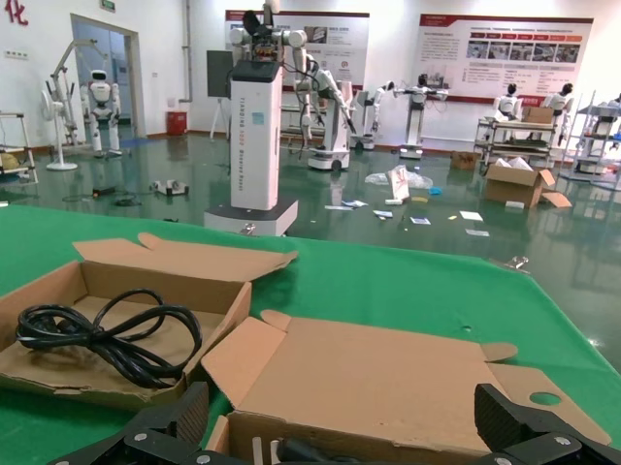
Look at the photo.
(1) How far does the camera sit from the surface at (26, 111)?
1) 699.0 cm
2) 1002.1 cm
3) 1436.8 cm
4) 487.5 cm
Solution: 4)
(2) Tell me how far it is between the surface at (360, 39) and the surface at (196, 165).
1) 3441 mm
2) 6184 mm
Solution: 1)
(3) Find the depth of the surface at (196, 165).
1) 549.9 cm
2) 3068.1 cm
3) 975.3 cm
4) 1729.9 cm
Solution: 1)
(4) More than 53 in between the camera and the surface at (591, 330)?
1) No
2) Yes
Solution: 2)
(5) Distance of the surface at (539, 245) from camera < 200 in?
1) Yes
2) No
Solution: 1)
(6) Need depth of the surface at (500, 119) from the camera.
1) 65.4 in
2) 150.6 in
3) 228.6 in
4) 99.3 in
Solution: 3)
